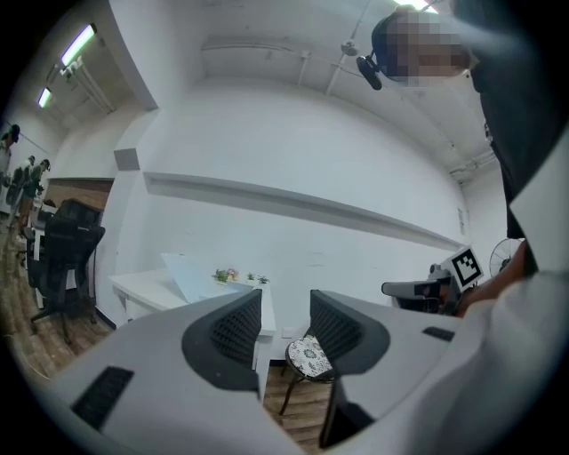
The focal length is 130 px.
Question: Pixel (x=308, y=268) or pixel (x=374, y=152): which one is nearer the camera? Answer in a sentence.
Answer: It looks like pixel (x=308, y=268) is nearer.

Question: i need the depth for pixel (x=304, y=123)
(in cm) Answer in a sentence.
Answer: The depth is 113 centimeters.

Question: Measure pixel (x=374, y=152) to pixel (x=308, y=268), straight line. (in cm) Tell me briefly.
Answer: About 144 centimeters, straight-line.

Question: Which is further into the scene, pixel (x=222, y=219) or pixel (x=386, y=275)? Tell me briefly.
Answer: Pixel (x=386, y=275), I'd say.

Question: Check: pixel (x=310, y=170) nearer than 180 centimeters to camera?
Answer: yes

